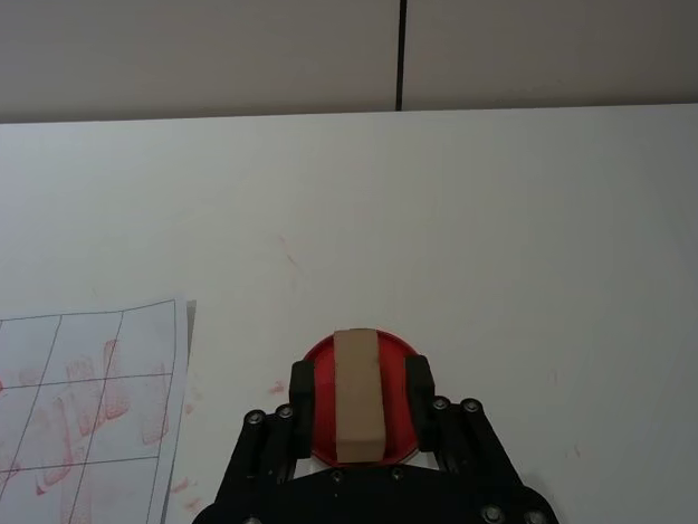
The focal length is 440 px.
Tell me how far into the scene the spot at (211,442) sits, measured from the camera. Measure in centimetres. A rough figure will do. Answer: Around 20 cm.
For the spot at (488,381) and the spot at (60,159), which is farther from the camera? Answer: The spot at (60,159).
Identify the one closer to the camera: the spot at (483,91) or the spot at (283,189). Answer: The spot at (283,189).
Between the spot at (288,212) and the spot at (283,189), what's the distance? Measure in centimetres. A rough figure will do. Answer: Around 2 cm.
